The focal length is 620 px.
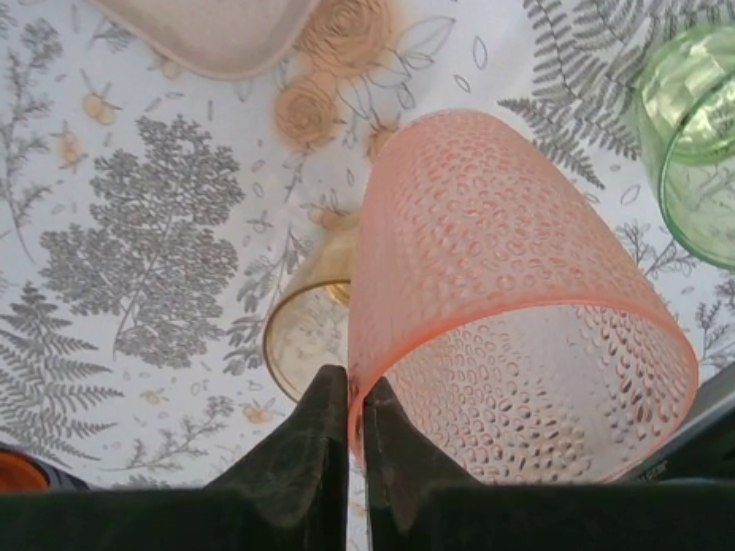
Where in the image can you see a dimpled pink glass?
(507, 304)

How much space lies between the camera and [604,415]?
0.534ft

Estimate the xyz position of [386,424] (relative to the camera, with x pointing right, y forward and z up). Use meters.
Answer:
(0.003, 0.104, -0.025)

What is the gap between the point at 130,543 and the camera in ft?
0.10

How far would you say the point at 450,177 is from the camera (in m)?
0.17

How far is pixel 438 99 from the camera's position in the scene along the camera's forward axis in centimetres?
26.8

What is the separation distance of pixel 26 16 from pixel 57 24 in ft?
0.05

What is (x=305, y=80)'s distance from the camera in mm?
269

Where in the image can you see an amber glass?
(308, 327)

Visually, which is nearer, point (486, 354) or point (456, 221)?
point (456, 221)

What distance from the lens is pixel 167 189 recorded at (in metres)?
0.30

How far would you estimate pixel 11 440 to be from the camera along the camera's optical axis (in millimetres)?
422

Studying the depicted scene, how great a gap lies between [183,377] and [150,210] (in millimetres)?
111

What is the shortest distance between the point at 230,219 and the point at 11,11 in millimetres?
129

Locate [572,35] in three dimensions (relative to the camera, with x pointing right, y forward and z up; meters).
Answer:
(0.080, 0.250, 0.094)

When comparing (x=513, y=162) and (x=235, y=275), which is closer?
(x=513, y=162)

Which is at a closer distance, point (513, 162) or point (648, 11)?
point (513, 162)

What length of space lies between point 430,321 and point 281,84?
183 mm

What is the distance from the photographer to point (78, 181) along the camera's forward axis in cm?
30.8
